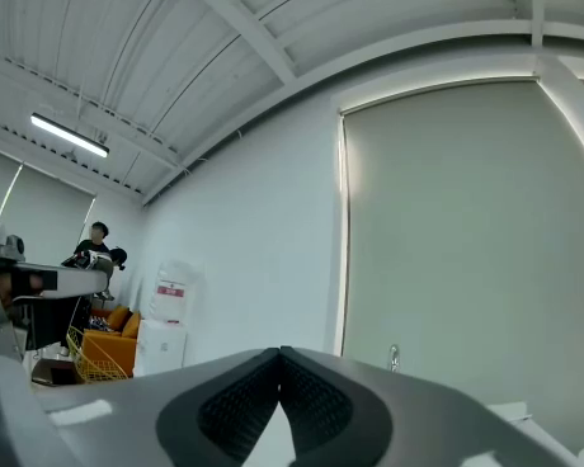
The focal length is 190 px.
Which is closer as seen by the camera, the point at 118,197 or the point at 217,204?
the point at 217,204

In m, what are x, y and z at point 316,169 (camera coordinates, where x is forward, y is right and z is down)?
(1.105, 0.146, -0.376)

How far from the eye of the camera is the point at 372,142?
115.1cm

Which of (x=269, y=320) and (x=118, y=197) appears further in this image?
(x=118, y=197)

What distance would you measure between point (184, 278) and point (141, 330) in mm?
522

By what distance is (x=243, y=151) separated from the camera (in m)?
1.728

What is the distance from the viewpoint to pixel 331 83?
4.559ft

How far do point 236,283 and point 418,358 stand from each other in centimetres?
101.2

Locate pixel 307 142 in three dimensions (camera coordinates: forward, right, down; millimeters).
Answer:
(1250, 110, -614)

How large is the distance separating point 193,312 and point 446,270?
1.559 meters

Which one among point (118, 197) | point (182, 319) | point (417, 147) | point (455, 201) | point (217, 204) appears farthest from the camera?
point (118, 197)

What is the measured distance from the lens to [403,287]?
770mm

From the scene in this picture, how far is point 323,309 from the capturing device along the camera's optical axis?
0.765m

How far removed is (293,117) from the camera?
58.10 inches

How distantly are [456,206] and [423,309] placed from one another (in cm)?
50.1

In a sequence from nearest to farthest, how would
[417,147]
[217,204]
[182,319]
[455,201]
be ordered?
1. [455,201]
2. [417,147]
3. [182,319]
4. [217,204]

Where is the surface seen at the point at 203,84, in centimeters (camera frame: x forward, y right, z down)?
(147.0, -79.2, -141.5)

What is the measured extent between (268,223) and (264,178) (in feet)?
1.317

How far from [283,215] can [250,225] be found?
263 millimetres

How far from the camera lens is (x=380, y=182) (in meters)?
1.026

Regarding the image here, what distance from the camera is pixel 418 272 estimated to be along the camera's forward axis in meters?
0.759

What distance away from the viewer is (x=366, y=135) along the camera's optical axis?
1.198m

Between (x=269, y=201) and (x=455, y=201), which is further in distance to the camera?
(x=269, y=201)
